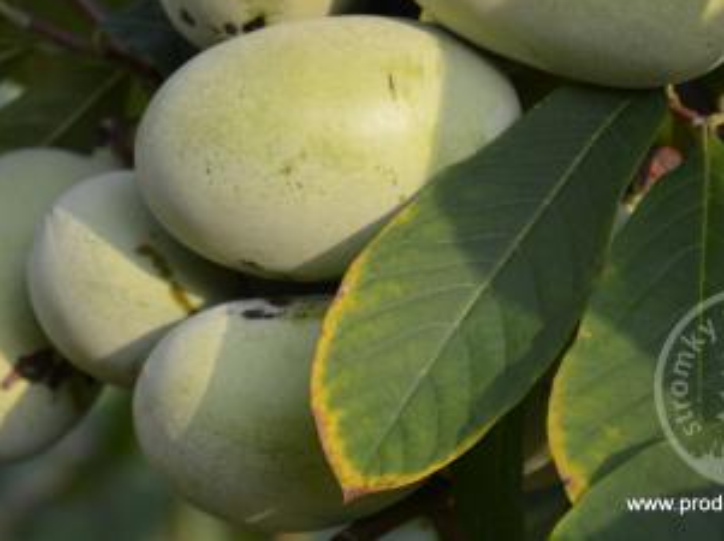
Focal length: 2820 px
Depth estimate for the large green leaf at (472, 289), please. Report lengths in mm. 715
